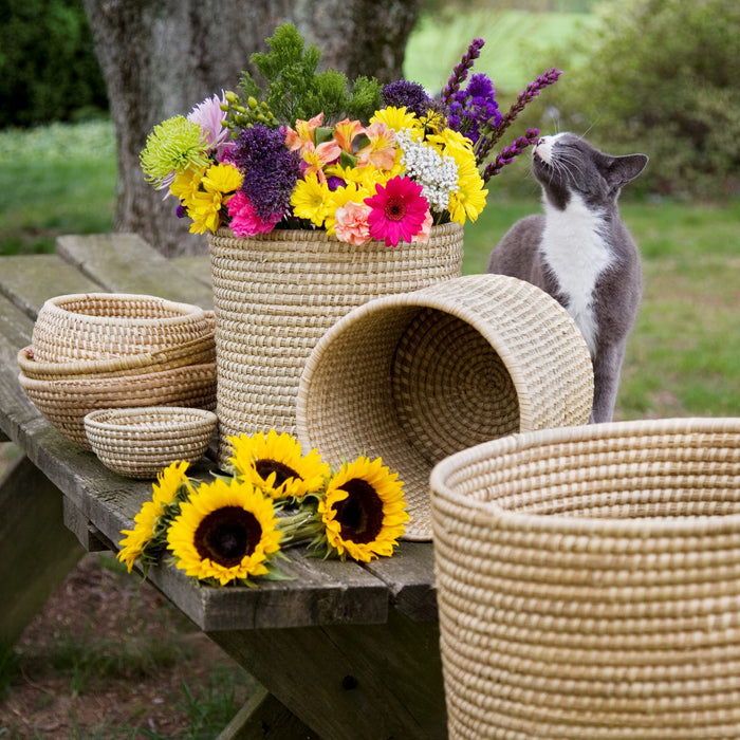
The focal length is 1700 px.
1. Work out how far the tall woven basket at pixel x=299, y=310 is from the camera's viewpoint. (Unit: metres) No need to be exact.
1.9
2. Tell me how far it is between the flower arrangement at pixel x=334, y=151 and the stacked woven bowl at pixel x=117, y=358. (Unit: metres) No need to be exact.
0.4
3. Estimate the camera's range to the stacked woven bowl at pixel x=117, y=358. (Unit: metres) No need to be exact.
1.9
